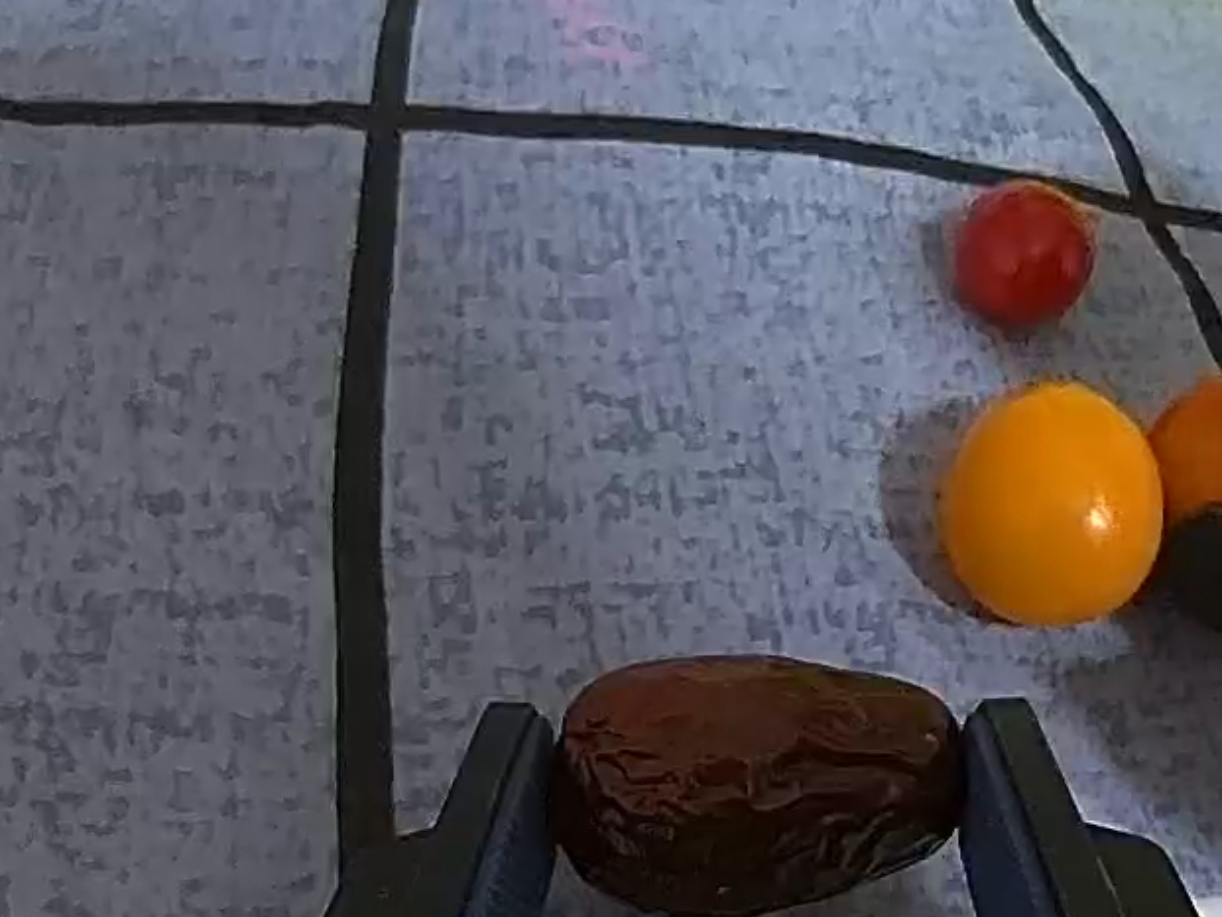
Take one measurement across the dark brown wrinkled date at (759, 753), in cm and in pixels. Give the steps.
Physical size ~ 2.5 cm
Edge pixels: (759, 656), (759, 916)
Size in pixels = 916 - 656 = 260 px
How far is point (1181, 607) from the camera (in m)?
0.168
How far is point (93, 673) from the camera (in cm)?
13.0
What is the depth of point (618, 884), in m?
0.109
